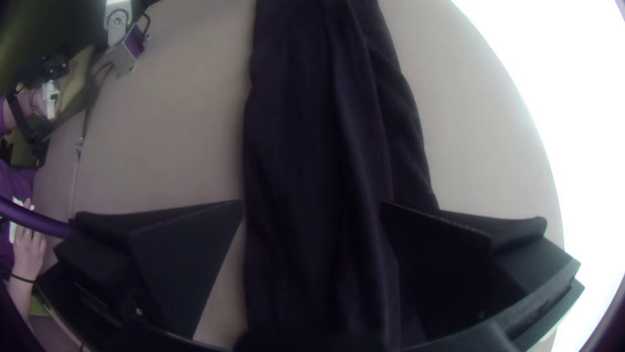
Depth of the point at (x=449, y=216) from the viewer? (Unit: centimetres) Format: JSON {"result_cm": 6.0}
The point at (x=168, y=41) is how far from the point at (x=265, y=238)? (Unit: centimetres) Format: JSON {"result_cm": 37.9}
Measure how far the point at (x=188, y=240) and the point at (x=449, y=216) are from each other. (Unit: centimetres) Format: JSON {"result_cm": 8.4}
